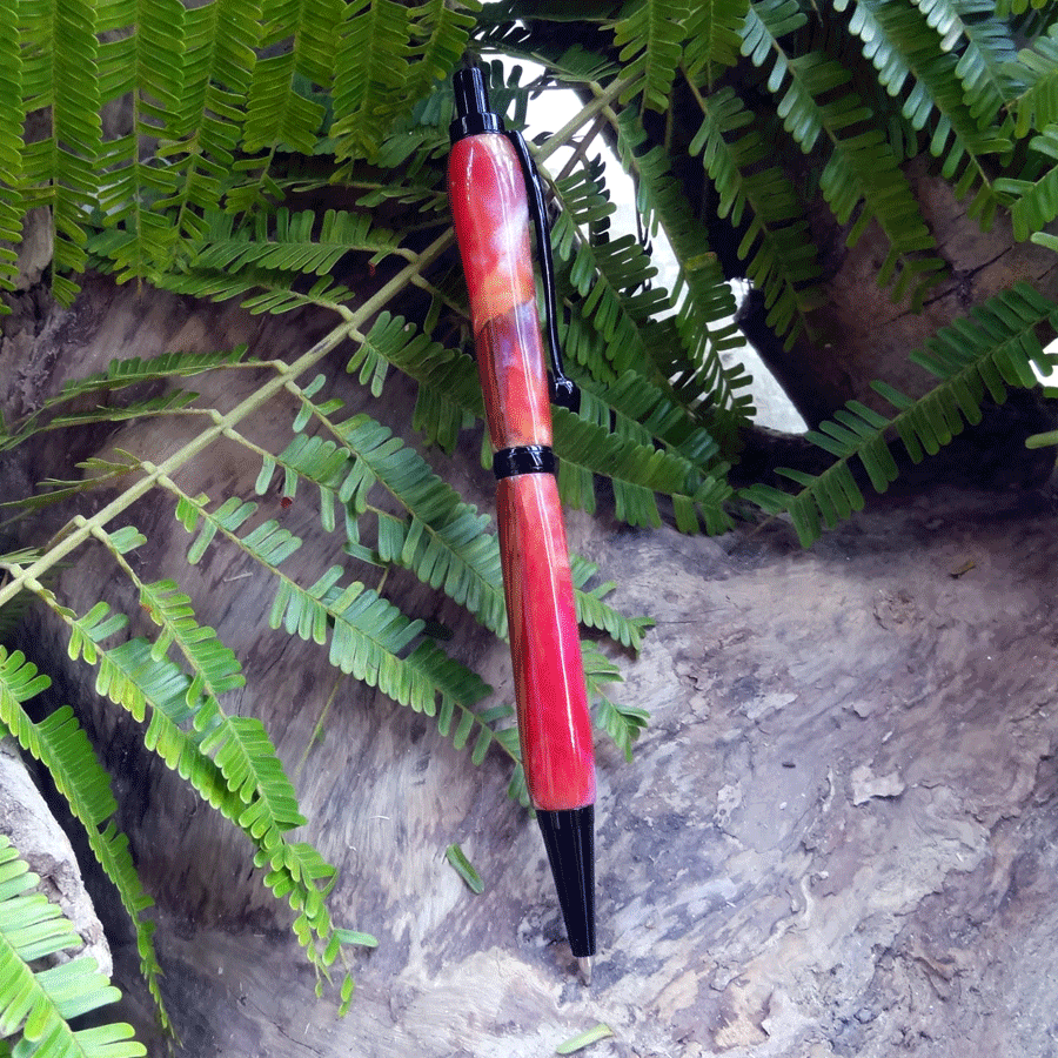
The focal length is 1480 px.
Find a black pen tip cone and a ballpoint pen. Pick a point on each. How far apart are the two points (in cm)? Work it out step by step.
Black pen tip cone: pixel (573, 871), depth ≈ 21.4 cm
Ballpoint pen: pixel (526, 483), depth ≈ 22.2 cm
Offset across the image ≈ 5.7 cm
Depth offset = 22.2 - 21.4 = 0.8 cm
Distance = √(offset across the image² + depth offset²) = √(5.7² + 0.8²) = 5.8 cm
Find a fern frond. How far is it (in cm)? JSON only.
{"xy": [192, 759], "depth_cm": 20.5}
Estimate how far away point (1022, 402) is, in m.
0.27
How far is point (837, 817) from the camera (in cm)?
23.2
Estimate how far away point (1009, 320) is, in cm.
23.7
